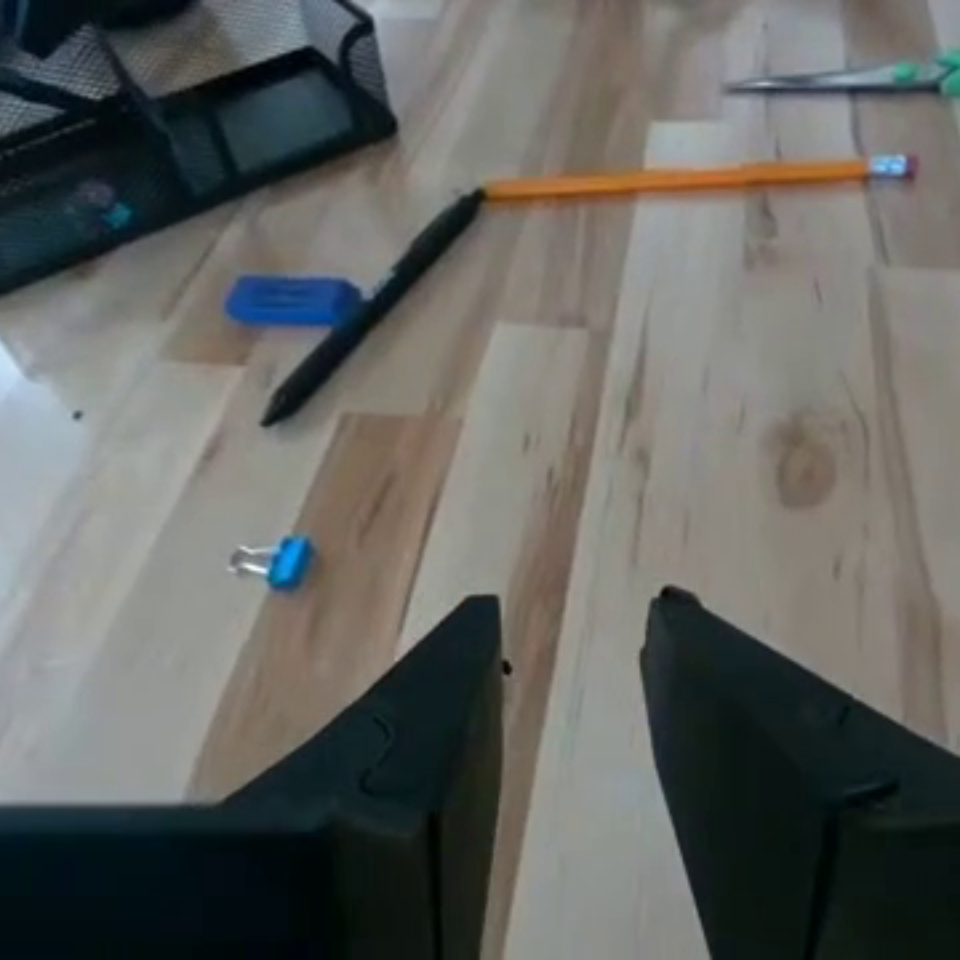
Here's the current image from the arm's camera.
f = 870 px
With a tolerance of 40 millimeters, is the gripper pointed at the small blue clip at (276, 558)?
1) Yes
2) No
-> 2
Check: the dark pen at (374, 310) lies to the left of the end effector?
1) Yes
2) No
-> 1
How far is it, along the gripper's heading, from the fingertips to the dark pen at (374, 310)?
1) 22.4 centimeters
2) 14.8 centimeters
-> 1
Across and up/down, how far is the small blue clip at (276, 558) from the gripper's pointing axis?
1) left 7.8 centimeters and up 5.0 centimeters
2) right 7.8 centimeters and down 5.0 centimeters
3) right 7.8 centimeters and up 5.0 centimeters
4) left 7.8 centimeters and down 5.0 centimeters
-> 4
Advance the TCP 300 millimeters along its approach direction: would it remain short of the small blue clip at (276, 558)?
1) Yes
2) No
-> 2
